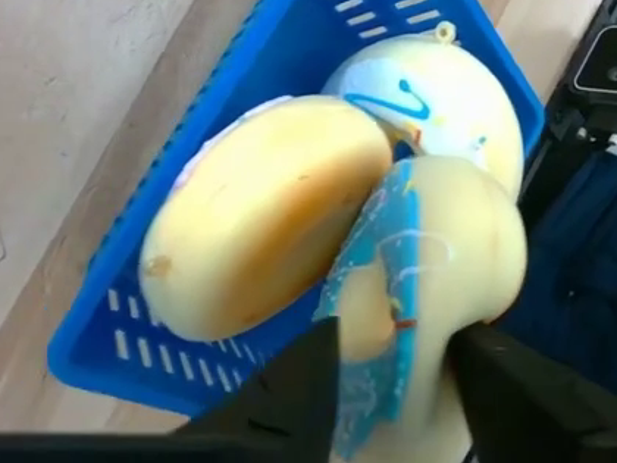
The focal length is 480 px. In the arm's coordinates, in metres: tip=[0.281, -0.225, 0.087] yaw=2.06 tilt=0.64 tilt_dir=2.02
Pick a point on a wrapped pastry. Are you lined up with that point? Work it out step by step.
Wrapped pastry: at (434, 299)
Spot straight below the gripper: (233, 226)
Gap right in the picture ≈ -0.004 m
Gap up in the picture ≈ 0.016 m (measured parallel to the ground, though from here the point appears below the landing spot)
Picture right, in the arm's axes = (cos(yaw), sin(yaw)) = (cos(2.06), sin(2.06)) = (-0.470, 0.883)
Picture up, in the arm's axes = (-sin(yaw), cos(yaw)) = (-0.883, -0.470)
Move = gap right × picture right + gap up × picture up = -0.004 × (-0.470, 0.883) + 0.016 × (-0.883, -0.470) = (-0.012, -0.011) m
Goal = tip + move = (0.281, -0.225) + (-0.012, -0.011) = (0.269, -0.236) m
Length of the move = √((-0.012)² + (-0.011)²) = 0.016 m
Lined up (within 0.02 m)? 0.016 < 0.02, so yes
